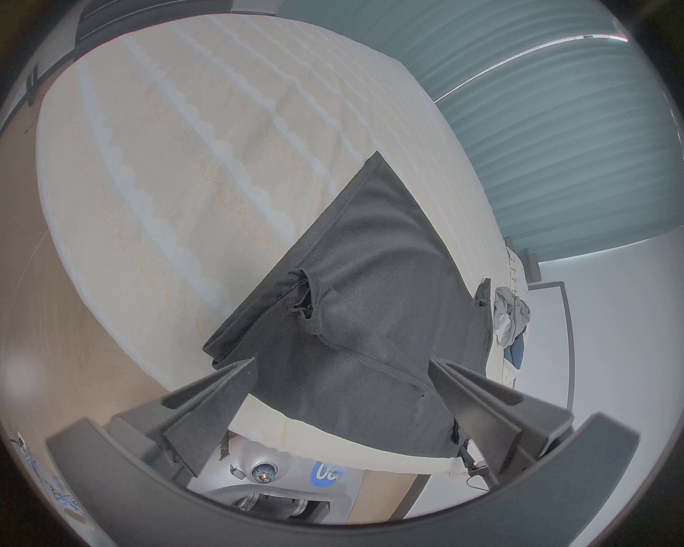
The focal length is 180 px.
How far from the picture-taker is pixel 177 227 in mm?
100

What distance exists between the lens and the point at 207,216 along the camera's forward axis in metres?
0.114

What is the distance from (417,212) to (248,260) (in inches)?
10.11

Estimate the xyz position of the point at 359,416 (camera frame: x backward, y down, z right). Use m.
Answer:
(-0.159, 0.146, 0.019)

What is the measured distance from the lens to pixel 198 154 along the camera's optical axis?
0.110m

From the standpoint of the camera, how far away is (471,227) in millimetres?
501

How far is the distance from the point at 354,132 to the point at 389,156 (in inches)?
2.93

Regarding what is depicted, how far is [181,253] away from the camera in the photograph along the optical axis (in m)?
0.101

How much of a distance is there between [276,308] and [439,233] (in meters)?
0.324

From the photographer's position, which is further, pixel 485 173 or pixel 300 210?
pixel 485 173

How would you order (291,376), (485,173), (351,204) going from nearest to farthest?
(291,376) < (351,204) < (485,173)

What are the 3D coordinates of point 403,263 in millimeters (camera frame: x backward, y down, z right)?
(-232, -13, 81)

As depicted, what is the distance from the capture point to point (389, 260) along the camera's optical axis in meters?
0.216

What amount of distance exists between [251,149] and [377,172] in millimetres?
163

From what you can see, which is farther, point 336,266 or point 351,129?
point 351,129

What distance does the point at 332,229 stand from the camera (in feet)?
0.573

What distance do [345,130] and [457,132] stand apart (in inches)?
57.21

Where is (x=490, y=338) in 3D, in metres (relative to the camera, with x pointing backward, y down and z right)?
(-0.441, 0.194, 0.445)

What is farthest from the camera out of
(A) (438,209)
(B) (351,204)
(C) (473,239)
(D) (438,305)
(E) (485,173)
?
(E) (485,173)

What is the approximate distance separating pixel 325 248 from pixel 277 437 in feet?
0.566

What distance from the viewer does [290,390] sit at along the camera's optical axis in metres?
0.127

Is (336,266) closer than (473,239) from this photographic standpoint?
Yes

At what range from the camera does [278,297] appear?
134mm
